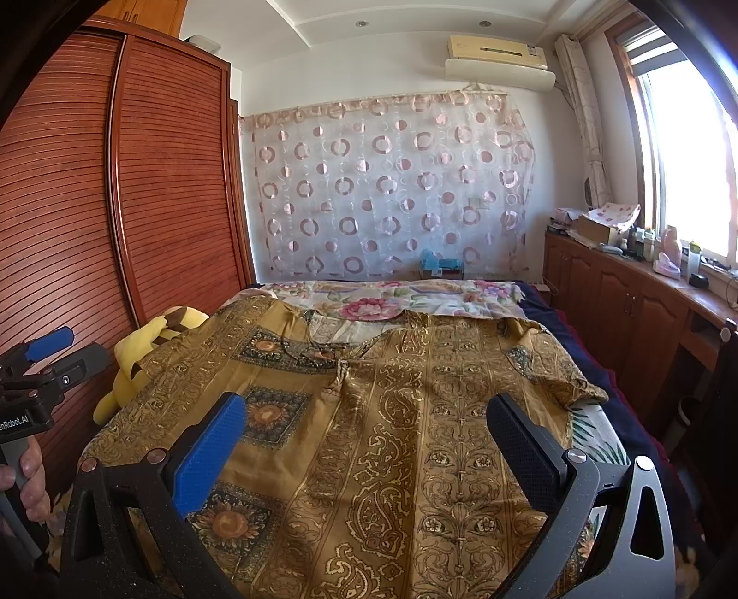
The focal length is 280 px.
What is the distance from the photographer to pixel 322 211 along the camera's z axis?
81.00 inches

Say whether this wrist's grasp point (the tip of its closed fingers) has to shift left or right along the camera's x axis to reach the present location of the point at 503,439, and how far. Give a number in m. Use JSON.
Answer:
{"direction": "right", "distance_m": 0.046}

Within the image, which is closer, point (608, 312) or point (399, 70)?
point (608, 312)

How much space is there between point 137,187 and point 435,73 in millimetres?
2006

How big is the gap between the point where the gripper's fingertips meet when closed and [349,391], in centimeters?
22.3

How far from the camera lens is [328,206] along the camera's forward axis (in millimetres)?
2037

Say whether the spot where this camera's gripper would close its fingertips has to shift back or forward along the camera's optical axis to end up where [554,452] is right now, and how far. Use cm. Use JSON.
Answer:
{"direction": "back", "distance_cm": 6.6}

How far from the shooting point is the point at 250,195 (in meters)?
2.098

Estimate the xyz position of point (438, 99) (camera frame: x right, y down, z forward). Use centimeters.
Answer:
(49.3, -152.0, 158.7)

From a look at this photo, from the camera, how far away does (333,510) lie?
200 mm

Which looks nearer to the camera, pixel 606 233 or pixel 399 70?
pixel 606 233

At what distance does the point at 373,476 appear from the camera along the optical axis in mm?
231

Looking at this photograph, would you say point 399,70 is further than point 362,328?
Yes

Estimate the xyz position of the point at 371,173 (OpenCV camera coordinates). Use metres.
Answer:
(0.018, -1.010, 1.892)

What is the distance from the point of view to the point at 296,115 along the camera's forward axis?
1.782 meters

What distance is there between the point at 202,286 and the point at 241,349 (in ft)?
2.755

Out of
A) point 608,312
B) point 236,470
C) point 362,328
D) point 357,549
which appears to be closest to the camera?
point 357,549

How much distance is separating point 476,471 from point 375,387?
0.548 ft

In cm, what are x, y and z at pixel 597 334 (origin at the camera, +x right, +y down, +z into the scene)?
(127.3, 11.1, 124.6)

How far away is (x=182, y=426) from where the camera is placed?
287 mm

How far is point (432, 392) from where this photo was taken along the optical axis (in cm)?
32.8

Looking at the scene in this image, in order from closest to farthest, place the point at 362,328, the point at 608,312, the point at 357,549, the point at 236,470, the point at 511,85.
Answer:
the point at 357,549 → the point at 236,470 → the point at 362,328 → the point at 608,312 → the point at 511,85

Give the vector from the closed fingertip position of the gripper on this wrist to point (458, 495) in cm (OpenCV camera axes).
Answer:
(7.2, 11.1, 6.6)

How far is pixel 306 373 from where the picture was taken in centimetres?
38.6

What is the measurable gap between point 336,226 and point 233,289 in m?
1.030

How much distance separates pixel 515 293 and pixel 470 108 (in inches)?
54.78

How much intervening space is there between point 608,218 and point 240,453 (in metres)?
1.997
